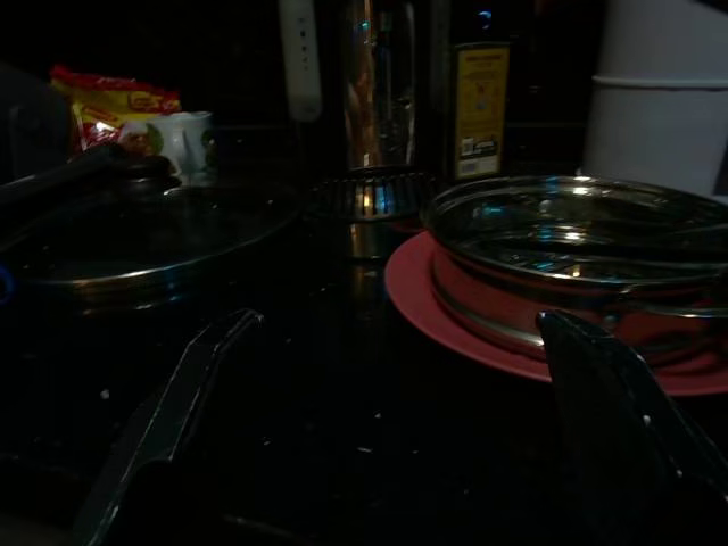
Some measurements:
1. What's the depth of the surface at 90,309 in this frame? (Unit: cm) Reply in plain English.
Looking through the camera, the surface at 90,309 is about 28.4 cm away.
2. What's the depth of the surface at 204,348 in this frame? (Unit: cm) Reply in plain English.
Looking through the camera, the surface at 204,348 is about 8.4 cm away.
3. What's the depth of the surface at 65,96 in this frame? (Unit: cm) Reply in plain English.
Looking through the camera, the surface at 65,96 is about 53.7 cm away.
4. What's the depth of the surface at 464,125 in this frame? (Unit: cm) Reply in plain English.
Looking through the camera, the surface at 464,125 is about 49.0 cm away.
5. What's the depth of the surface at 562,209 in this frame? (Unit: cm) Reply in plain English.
Looking through the camera, the surface at 562,209 is about 28.9 cm away.
